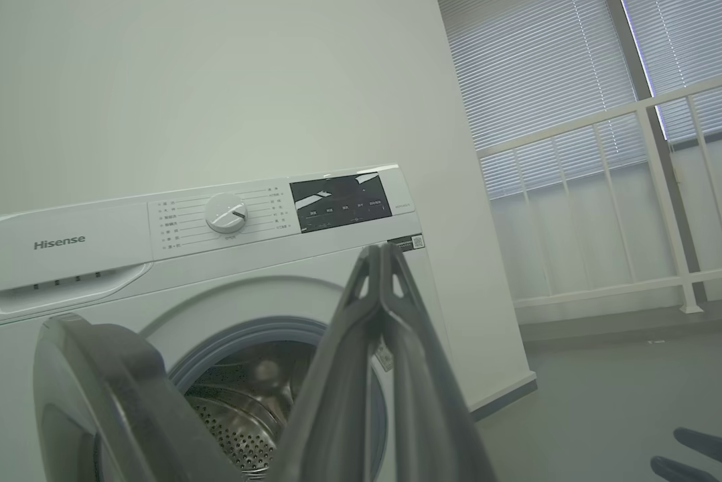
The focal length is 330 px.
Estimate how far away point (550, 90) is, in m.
1.76
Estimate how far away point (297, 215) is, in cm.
50.8
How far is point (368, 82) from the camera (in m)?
1.18
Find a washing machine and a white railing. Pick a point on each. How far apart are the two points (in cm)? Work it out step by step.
Washing machine: at (208, 266), depth ≈ 45.1 cm
White railing: at (684, 278), depth ≈ 161.8 cm
Difference across the image ≈ 175.3 cm
Depth difference = 161.8 − 45.1 = 116.7 cm
Straight-line distance = √(difference across the image² + depth difference²) = √(175.3² + 116.7²) = 210.6 cm
